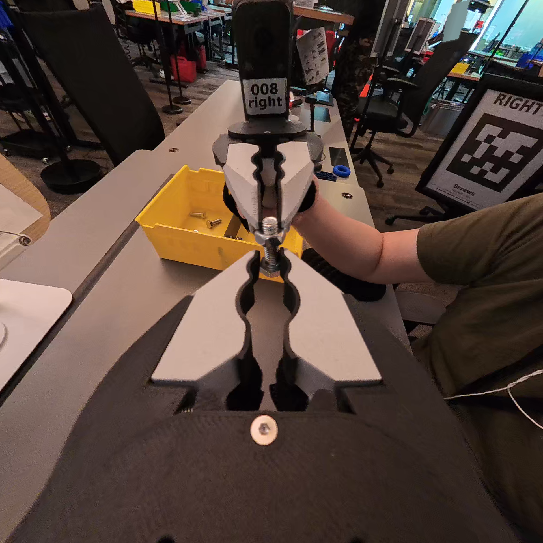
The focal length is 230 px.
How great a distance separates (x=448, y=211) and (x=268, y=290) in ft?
2.543

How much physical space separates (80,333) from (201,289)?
37.7 centimetres

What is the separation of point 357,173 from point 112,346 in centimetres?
253.7

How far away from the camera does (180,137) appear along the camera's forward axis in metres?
0.918

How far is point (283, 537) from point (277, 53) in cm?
26.3

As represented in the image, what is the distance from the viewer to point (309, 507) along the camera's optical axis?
0.040m

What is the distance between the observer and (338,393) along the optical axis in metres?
0.062

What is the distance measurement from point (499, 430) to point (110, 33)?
1508 millimetres

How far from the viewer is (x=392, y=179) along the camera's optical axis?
235.9 cm

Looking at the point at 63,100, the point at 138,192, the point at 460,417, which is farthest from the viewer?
the point at 63,100

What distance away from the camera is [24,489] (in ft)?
0.794

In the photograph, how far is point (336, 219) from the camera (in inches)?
14.99

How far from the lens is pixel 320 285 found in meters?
0.100

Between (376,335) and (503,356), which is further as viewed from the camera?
(503,356)

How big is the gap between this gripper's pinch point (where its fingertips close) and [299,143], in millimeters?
100

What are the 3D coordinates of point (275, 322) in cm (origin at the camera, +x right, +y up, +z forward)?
(0.8, -9.1, 40.7)

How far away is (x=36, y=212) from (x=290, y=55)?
1.176ft

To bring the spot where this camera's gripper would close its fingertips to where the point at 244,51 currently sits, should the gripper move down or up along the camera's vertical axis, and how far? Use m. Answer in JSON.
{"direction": "up", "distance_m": 0.161}

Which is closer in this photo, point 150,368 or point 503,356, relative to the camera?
point 150,368

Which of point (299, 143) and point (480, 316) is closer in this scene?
point (299, 143)

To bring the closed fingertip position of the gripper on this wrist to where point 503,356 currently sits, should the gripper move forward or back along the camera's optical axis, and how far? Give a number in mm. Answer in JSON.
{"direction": "forward", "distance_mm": 146}

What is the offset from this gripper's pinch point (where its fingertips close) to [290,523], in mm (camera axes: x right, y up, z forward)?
(4, -57, -114)

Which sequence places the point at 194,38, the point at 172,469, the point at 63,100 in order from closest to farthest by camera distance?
the point at 172,469
the point at 63,100
the point at 194,38

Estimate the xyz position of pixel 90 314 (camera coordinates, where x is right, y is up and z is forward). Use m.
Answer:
(-0.297, -0.070, 0.373)

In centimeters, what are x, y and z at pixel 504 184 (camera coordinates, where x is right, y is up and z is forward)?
(62.6, 23.3, 61.2)

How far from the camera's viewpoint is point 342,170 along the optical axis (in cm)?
88.7

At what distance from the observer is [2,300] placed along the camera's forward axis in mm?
367
